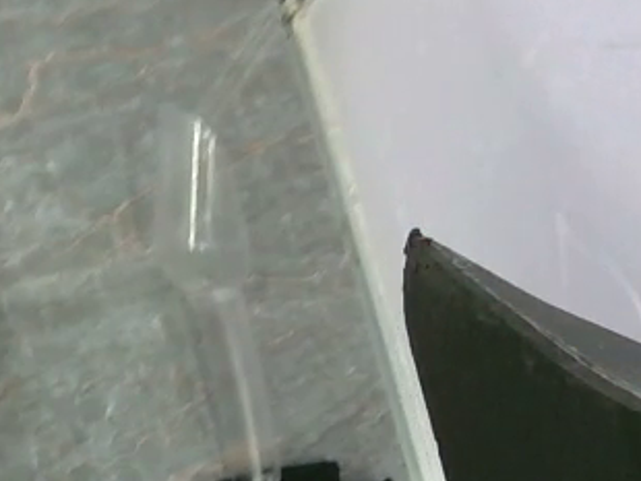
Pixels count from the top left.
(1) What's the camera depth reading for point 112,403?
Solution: 0.463 m
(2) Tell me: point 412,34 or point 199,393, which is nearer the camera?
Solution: Point 199,393
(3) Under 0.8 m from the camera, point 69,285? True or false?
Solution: True
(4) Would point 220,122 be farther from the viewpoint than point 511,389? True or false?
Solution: True
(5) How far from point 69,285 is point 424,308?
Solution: 0.374 m
